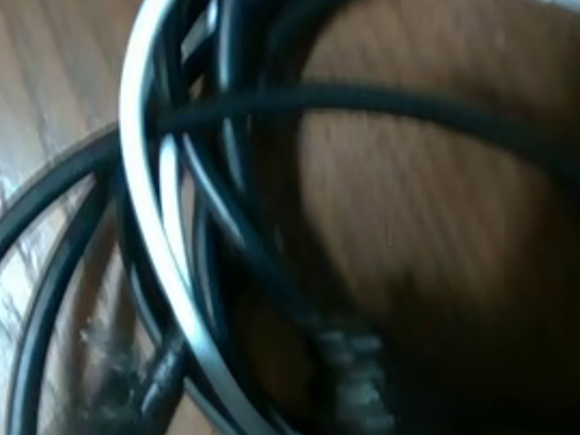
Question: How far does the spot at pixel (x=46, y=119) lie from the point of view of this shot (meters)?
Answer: 0.119 m.

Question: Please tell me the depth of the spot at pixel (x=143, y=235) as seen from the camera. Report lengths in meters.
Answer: 0.107 m.

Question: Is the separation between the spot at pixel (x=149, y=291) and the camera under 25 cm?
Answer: Yes.

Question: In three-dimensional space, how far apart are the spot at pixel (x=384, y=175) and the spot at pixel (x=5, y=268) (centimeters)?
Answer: 6.9 cm.

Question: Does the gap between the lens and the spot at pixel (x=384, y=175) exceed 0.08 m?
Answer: Yes.

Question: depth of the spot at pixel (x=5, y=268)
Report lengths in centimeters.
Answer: 12.0 cm.

